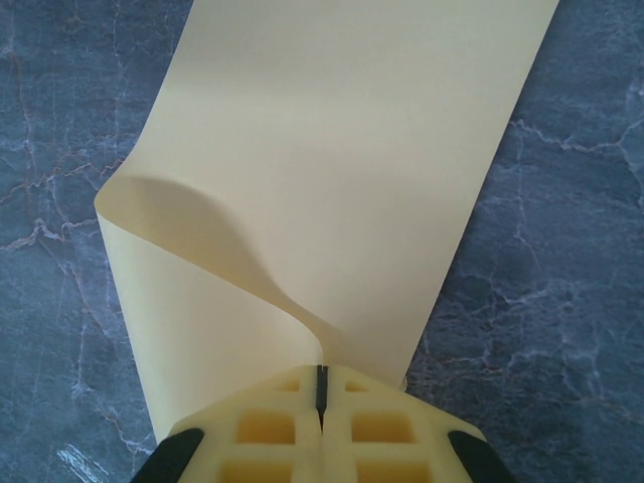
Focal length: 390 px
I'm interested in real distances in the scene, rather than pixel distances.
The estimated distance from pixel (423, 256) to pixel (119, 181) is 92 millimetres.
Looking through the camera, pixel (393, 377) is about 91 millimetres away.
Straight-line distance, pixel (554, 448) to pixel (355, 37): 104 millimetres.
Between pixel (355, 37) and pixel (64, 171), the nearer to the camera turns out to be pixel (355, 37).
